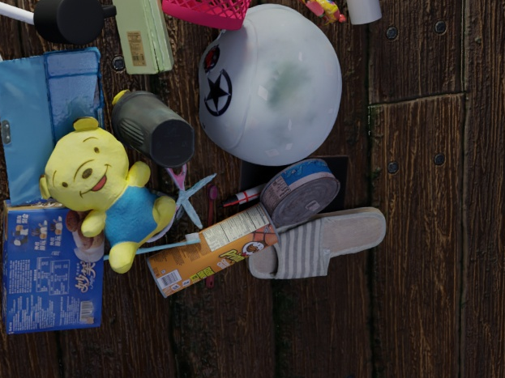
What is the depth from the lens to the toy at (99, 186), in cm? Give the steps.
Edge pixels: (57, 141), (152, 237)
Actual size across the view ~ 20.6 cm
Size in the image = sqrt((152 - 57)**2 + (237 - 141)**2) = 135 px
Focal length ~ 740 px
Distance from the camera = focal length * actual size / size in the image = 740 * 20.6 / 135 = 112.9 cm
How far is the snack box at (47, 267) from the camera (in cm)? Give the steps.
Edge pixels: (52, 203), (52, 330)
Actual size across the view ~ 20.6 cm
Size in the image = 330 - 203 = 127 px
Distance from the camera = focal length * actual size / size in the image = 740 * 20.6 / 127 = 120.0 cm
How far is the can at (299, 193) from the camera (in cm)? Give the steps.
Edge pixels: (267, 213), (331, 171)
Actual size across the view ~ 12.9 cm
Size in the image = sqrt((331 - 267)**2 + (213 - 171)**2) = 77 px
Distance from the camera = focal length * actual size / size in the image = 740 * 12.9 / 77 = 124.0 cm
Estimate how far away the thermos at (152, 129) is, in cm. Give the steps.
Edge pixels: (114, 98), (189, 160)
Actual size across the view ~ 14.7 cm
Size in the image = sqrt((189 - 114)**2 + (160 - 98)**2) = 97 px
Distance from the camera = focal length * actual size / size in the image = 740 * 14.7 / 97 = 112.1 cm
